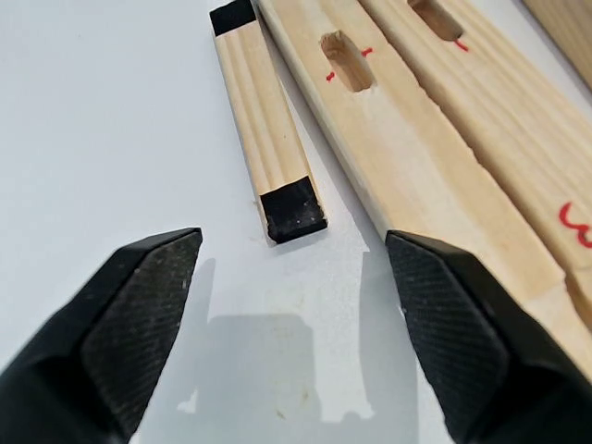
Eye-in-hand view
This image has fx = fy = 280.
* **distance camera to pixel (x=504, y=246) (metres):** 0.097
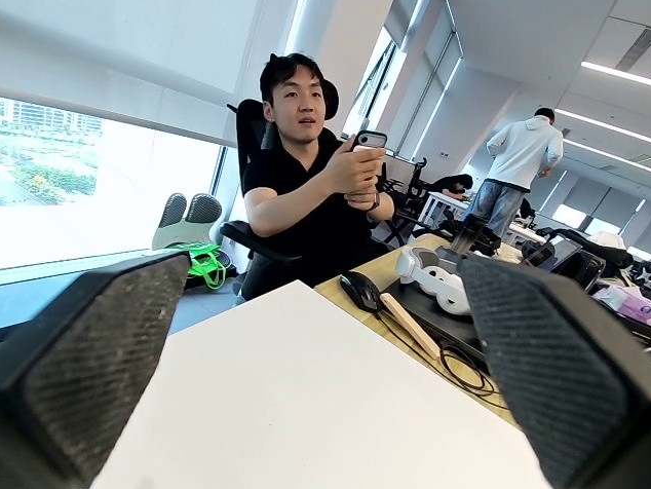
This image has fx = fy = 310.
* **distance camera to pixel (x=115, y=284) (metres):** 0.063
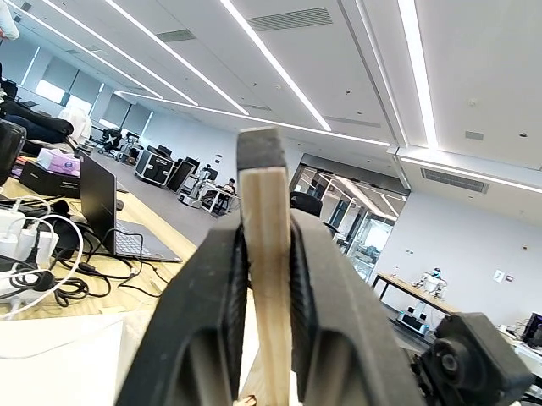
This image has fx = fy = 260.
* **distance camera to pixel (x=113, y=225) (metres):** 0.730
